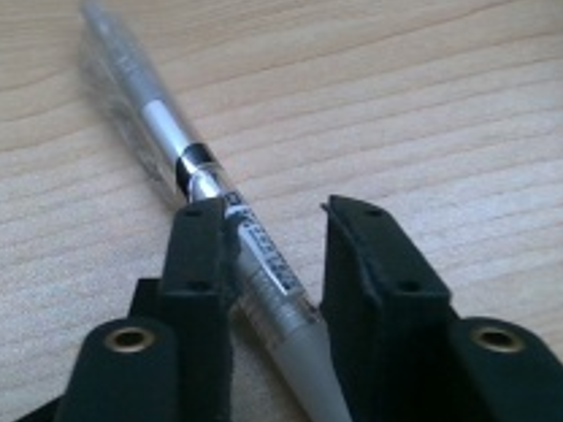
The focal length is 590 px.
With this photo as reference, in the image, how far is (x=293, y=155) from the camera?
13.6cm

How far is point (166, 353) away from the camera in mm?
65

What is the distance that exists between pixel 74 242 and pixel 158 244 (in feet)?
0.058

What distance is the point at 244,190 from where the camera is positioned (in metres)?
0.130

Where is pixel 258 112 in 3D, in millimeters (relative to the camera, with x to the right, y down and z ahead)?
(-6, -24, 142)

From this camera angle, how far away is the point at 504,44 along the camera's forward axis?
0.163 metres

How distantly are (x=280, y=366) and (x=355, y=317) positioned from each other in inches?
0.75

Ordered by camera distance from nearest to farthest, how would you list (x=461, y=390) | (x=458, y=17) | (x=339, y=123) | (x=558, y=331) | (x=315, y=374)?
1. (x=461, y=390)
2. (x=315, y=374)
3. (x=558, y=331)
4. (x=339, y=123)
5. (x=458, y=17)

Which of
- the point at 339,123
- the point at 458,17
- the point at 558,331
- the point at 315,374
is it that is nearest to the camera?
the point at 315,374

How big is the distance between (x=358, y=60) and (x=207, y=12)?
43mm

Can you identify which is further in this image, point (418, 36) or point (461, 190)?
point (418, 36)

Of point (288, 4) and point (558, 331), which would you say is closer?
point (558, 331)

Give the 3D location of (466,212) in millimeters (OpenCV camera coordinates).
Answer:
(40, 0, 134)

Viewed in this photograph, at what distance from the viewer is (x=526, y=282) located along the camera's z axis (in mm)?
127

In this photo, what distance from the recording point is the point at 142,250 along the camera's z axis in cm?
12.0

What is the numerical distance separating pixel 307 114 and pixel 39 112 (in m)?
0.064

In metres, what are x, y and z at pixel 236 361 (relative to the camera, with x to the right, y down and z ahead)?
(-0.008, 0.025, 0.096)

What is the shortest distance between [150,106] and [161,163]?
0.040 feet

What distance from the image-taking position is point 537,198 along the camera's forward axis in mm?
138

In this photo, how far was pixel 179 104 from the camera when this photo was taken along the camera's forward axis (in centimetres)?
14.1

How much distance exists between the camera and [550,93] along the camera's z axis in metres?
0.155

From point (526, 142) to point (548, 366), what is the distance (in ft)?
0.300

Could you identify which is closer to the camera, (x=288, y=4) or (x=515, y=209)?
(x=515, y=209)
